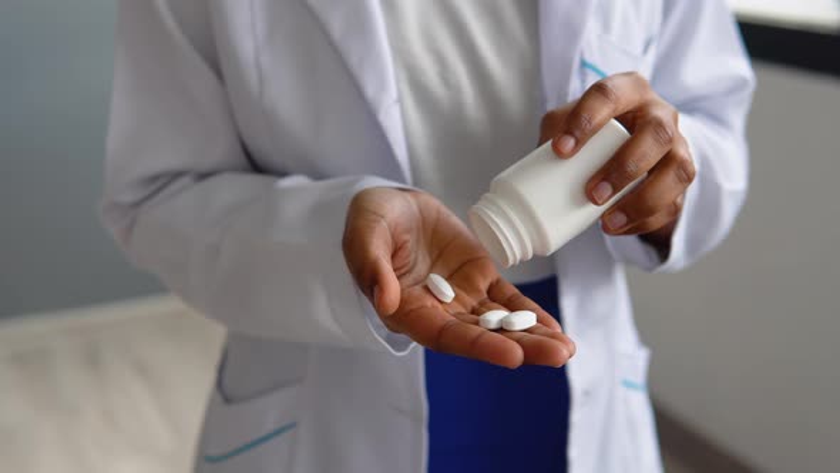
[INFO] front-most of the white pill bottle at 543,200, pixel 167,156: The white pill bottle at 543,200
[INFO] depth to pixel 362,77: 83.8 cm
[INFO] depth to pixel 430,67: 86.5 cm
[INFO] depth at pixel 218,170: 90.8 cm
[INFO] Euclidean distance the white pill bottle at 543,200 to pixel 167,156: 26.8 cm
